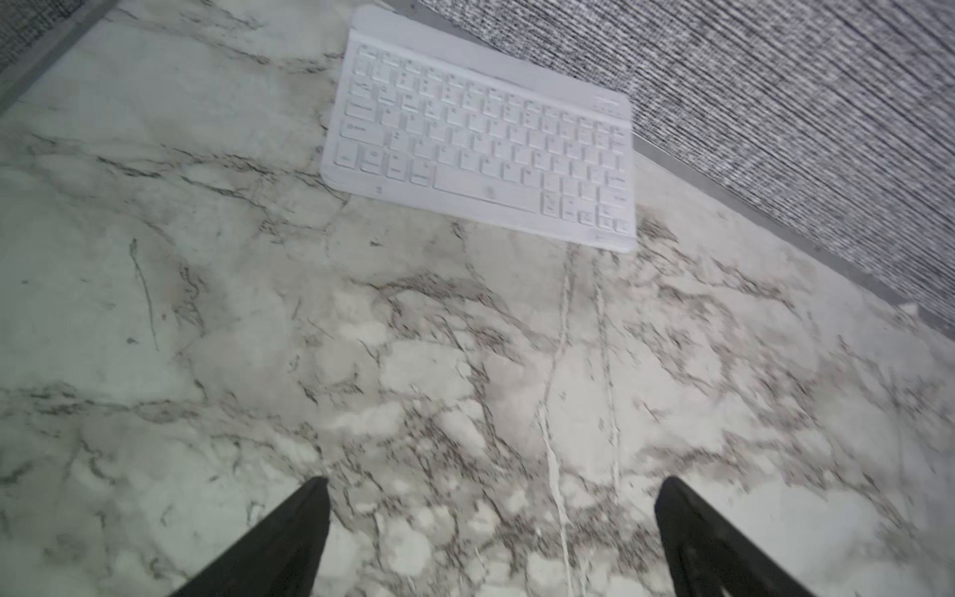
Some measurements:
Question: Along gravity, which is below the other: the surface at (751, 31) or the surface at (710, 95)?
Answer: the surface at (710, 95)

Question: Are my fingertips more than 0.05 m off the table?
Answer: yes

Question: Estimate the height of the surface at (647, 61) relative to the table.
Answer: 0.035 m

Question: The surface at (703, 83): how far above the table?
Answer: 0.044 m

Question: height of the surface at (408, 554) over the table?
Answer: 0.000 m

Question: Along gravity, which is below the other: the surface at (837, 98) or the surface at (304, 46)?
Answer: the surface at (304, 46)

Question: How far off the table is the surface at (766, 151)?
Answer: 0.029 m

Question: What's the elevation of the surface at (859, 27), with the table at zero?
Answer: 0.118 m

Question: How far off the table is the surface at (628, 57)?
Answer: 0.029 m

